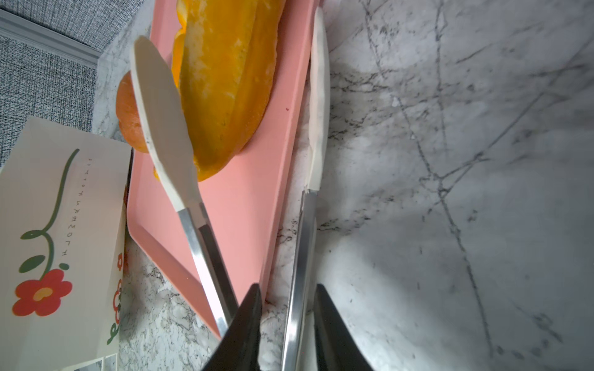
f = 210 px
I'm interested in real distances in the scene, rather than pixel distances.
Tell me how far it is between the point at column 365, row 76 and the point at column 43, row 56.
0.821 m
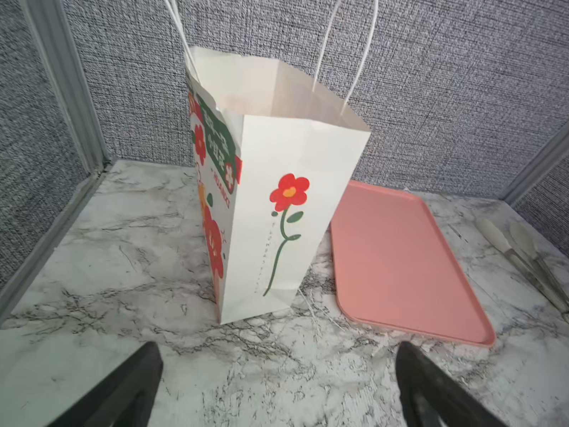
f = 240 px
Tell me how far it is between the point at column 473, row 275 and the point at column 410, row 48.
0.465 m
